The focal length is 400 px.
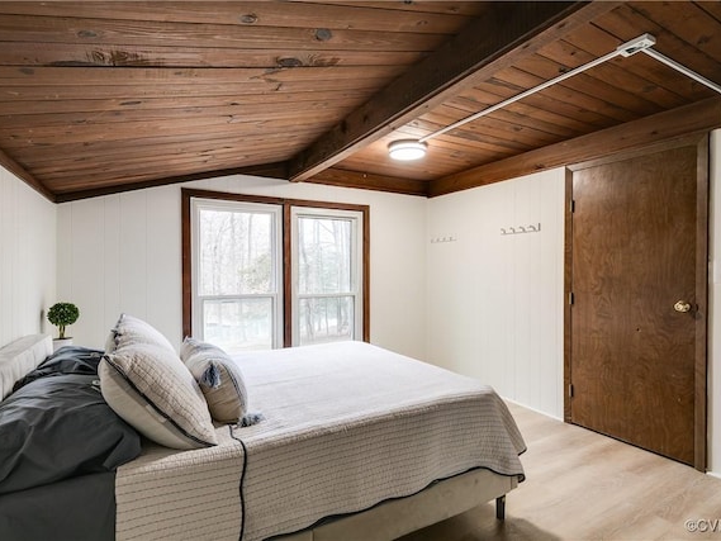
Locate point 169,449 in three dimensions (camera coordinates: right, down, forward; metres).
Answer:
(-0.71, 0.66, 1.48)

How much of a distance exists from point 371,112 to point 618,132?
199 cm

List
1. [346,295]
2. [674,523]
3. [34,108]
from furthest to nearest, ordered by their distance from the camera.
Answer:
[346,295] > [674,523] > [34,108]

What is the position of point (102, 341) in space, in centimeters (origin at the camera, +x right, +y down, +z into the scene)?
(-214, 59, 333)

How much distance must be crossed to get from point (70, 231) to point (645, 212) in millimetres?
4368

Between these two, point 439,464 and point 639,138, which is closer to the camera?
point 439,464

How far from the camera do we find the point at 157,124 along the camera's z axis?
2116 millimetres

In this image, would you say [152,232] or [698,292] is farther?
[152,232]

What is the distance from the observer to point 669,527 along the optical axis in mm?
2098

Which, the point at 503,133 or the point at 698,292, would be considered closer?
the point at 698,292

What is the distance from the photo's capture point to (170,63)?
59.2 inches

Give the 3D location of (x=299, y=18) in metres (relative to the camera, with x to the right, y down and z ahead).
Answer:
(-0.21, -0.87, 1.39)

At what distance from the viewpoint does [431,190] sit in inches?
195

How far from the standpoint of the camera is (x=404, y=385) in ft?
7.48

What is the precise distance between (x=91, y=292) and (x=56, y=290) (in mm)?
231

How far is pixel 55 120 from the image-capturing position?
175 cm

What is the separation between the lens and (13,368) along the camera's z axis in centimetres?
172

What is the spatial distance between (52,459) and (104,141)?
1.64 metres

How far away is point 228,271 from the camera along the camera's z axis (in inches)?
151

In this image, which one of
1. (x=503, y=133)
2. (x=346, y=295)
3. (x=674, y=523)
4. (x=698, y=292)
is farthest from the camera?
(x=346, y=295)

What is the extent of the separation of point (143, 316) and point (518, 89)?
333 cm

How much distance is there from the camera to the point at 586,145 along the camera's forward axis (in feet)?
10.7

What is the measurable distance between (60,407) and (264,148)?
235 cm
